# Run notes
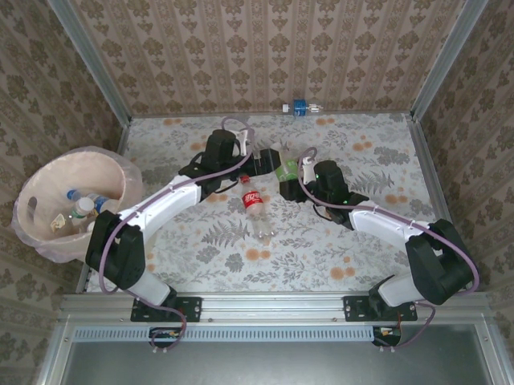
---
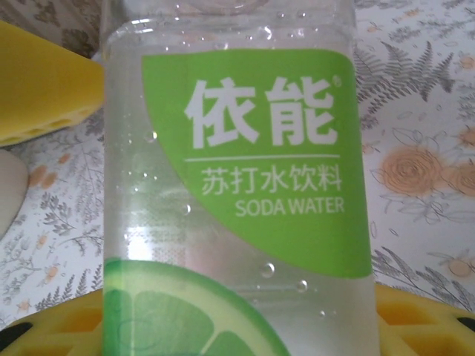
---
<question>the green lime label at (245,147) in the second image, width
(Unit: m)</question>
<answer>0.034 m</answer>
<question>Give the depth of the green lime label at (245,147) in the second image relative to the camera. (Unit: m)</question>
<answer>0.050 m</answer>
